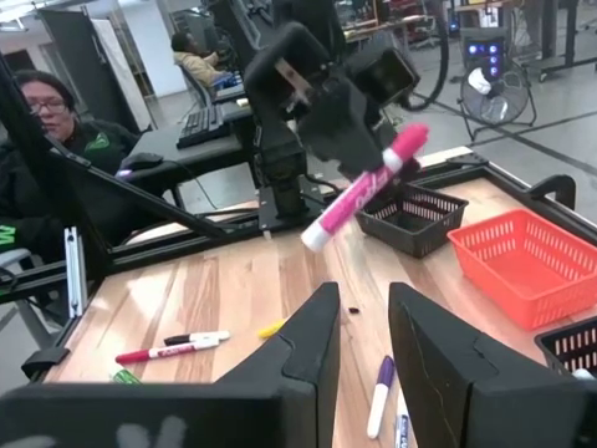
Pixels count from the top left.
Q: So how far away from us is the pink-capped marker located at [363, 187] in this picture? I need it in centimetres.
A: 29 centimetres.
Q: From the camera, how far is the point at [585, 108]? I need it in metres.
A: 3.13 metres.
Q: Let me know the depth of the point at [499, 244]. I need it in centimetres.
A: 51 centimetres.
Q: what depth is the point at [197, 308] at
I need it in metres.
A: 0.59 metres.
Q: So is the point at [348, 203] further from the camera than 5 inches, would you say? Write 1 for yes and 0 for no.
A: 1
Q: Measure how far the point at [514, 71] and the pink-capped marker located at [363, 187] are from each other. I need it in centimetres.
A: 360 centimetres.
